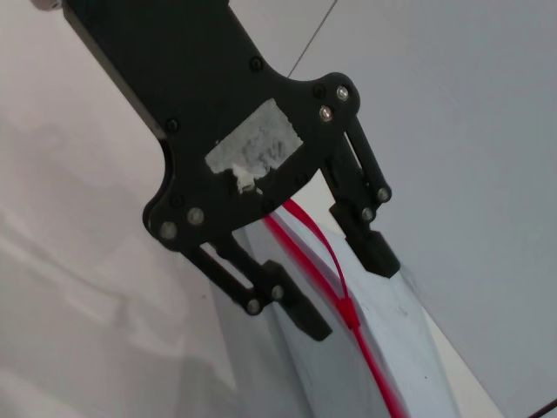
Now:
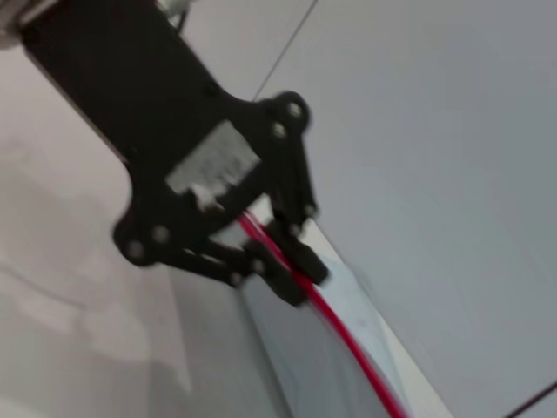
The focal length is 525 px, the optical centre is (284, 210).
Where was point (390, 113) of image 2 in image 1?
[432, 97]
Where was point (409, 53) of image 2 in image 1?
[453, 35]
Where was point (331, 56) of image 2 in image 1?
[370, 40]
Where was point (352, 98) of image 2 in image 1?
[392, 83]
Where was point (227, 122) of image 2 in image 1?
moved
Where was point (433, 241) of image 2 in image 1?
[477, 227]
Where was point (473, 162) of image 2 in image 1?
[520, 146]
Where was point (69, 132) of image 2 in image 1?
[112, 116]
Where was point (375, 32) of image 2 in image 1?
[417, 15]
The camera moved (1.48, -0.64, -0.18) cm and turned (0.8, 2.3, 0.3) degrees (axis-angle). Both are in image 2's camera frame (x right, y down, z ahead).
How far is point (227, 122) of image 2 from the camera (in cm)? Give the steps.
Same point in image 1: it moved, so can't triangulate
Depth by eye ≈ 15.5 cm
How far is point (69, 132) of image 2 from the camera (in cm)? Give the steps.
Same point in image 1: (112, 116)
Lens distortion: small
With the camera's turn undone = (112, 116) rotated by (-0.8, -2.3, -0.3) degrees = (88, 123)
Parallax in x = 88 - 69 = 19 px
Pixels from centre = 88 - 284 = -196 px
Depth = (focal length * move right - pixels from centre * move ahead) / parallax = (525 * 1.48 - (-196) * (-0.18)) / 19 = (777 - 35.28) / 19 = 741.72 / 19 = 39.0 cm
